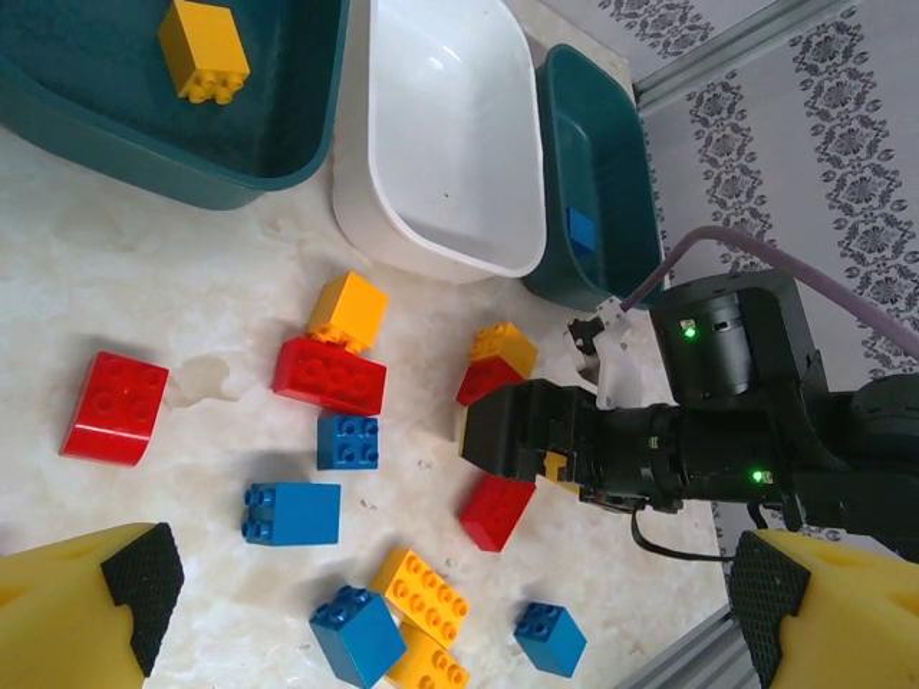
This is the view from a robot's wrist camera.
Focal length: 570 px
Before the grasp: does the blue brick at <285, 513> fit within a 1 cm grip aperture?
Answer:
No.
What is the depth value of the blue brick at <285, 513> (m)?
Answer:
It's about 0.288 m away.
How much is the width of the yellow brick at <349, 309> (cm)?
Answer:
roughly 4.3 cm
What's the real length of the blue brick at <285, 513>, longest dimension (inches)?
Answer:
Around 1.9 in long.
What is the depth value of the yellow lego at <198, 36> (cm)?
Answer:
I'd say 30.2 cm.
